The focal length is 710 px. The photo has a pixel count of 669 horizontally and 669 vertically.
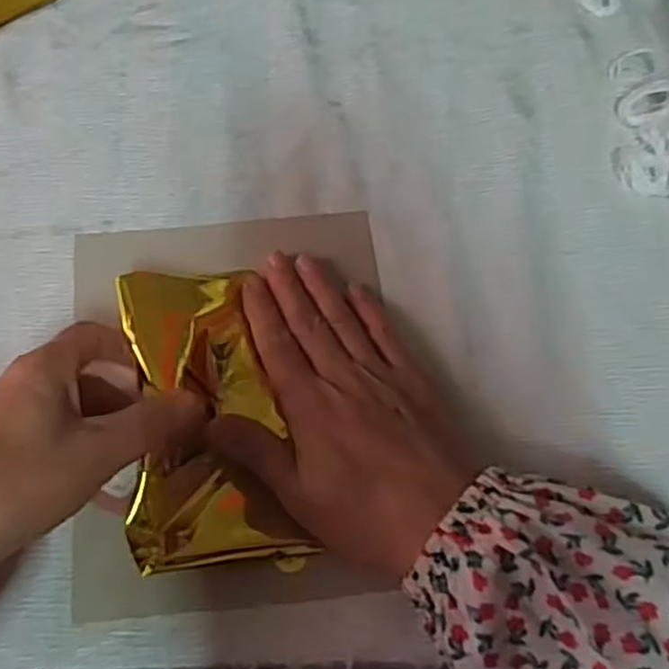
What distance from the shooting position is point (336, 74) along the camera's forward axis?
1.406 feet

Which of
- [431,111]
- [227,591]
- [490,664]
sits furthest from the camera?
[431,111]

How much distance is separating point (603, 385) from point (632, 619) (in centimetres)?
12.8

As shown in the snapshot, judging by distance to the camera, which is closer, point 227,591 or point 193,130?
point 227,591

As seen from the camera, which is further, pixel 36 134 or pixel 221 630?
pixel 36 134

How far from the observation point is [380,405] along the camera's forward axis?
1.117ft

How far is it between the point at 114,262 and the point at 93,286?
0.018 metres

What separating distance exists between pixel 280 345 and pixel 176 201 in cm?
10.8

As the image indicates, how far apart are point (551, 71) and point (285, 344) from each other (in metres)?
0.246

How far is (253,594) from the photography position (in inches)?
13.24

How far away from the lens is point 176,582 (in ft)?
1.074

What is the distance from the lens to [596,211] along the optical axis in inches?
16.55

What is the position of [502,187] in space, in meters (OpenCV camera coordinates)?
(0.093, -0.086, 0.419)

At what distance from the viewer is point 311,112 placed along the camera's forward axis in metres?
0.419

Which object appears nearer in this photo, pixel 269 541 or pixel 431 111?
pixel 269 541

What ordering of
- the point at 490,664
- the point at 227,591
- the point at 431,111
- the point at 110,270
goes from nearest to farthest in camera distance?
the point at 490,664
the point at 227,591
the point at 110,270
the point at 431,111

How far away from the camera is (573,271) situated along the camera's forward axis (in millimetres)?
407

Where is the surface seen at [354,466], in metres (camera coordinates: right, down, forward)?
(0.006, 0.055, 0.324)

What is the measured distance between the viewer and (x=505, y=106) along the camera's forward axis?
1.432 ft

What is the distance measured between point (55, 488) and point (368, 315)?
181 mm

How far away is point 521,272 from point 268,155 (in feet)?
0.508

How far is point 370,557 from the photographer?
32.3 centimetres

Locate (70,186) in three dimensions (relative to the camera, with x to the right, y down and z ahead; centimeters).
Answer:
(-15.1, -8.4, 38.4)
